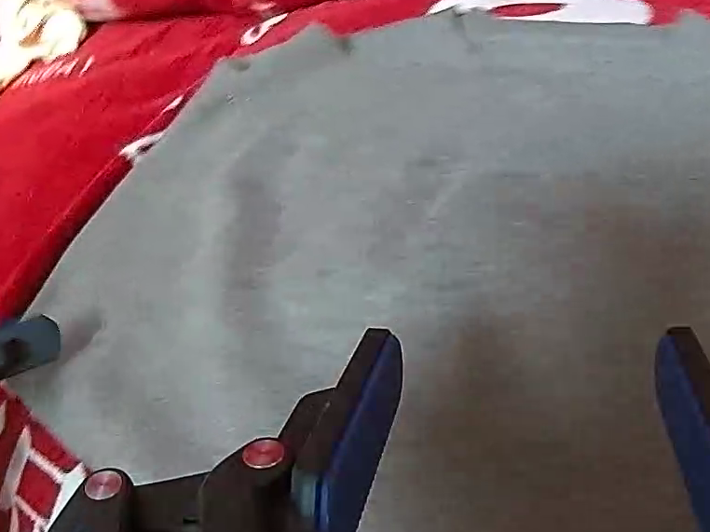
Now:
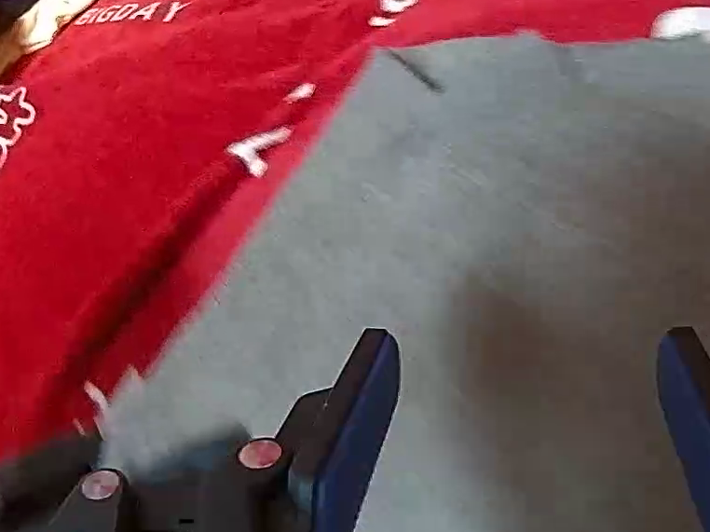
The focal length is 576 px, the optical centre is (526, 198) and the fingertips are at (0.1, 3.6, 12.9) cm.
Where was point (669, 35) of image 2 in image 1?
[437, 11]
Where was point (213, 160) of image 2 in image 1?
[106, 163]
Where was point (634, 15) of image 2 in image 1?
[416, 6]
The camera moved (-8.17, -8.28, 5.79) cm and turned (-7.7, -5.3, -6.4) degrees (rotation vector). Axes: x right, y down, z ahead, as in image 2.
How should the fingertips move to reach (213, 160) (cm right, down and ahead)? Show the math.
In image 1: (106, 163)
Lens distortion: too large to triangulate
Depth by eye ≈ 29.9 cm
Right of the camera ≈ -18.2 cm
Down from the camera ≈ -2.2 cm
From the fingertips = (right, down, depth) - fingertips = (-18.2, -2.2, 29.9) - (0.1, 3.6, 12.9) = (-18.3, -5.8, 17.0) cm
If I closed now, would that point be between the fingertips? no
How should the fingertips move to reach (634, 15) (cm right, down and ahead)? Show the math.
In image 1: (416, 6)
Lens distortion: too large to triangulate
Depth by eye ≈ 28.6 cm
Right of the camera ≈ 5.7 cm
Down from the camera ≈ -9.6 cm
From the fingertips = (right, down, depth) - fingertips = (5.7, -9.6, 28.6) - (0.1, 3.6, 12.9) = (5.6, -13.2, 15.7) cm
If I closed now, would that point be between the fingertips? no
